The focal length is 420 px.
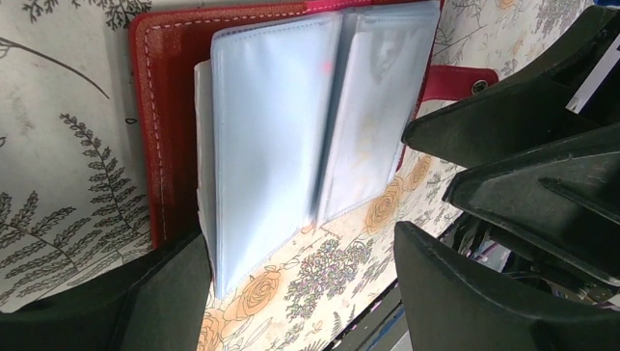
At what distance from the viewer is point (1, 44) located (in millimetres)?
85

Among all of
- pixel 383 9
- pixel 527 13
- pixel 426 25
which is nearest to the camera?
pixel 383 9

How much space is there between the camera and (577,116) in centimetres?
21.1

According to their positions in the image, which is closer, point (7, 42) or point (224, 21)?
point (7, 42)

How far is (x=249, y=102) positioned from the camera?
12.1 cm

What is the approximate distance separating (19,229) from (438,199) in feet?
1.00

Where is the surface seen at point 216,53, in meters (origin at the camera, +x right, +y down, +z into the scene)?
(-0.024, -0.031, 0.104)

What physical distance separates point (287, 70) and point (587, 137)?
115 millimetres

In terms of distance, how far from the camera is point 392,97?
18.9 centimetres

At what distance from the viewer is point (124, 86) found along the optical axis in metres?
0.11

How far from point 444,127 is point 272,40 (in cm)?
12.2

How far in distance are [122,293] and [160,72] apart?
5.8cm

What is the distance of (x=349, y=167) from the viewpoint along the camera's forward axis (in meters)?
0.19

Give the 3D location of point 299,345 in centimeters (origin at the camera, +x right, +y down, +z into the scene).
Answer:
(-0.7, 11.0, 26.8)

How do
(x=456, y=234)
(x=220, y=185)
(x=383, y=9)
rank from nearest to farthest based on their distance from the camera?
1. (x=220, y=185)
2. (x=383, y=9)
3. (x=456, y=234)

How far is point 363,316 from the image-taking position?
13.41 inches

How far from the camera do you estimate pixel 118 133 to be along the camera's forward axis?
0.11 m

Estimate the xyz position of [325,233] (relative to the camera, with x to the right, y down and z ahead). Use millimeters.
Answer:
(9, 32, 227)

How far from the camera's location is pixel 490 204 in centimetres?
16.2

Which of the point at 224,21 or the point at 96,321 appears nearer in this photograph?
the point at 96,321

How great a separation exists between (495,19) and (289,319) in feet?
0.76

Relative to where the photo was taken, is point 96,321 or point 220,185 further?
point 220,185
